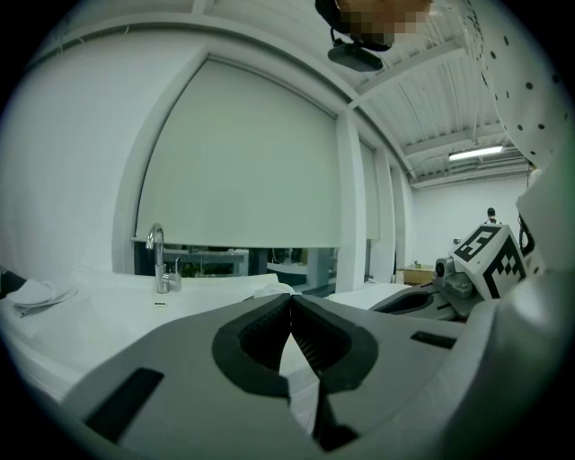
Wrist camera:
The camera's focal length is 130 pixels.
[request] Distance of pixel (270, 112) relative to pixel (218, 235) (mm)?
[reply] ~1059 mm
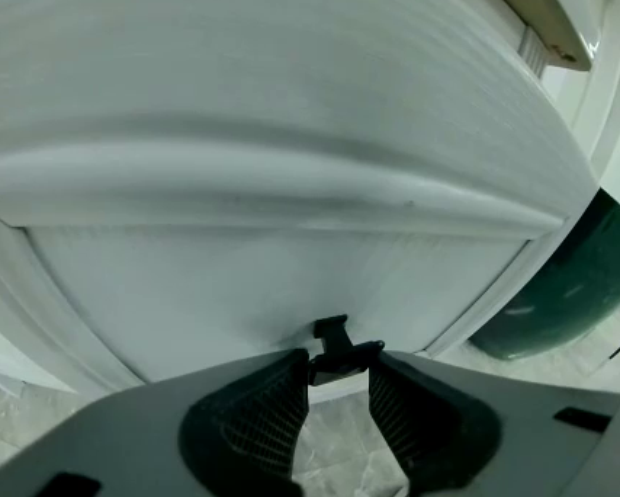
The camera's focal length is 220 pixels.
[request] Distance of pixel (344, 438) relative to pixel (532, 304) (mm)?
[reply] ~645 mm
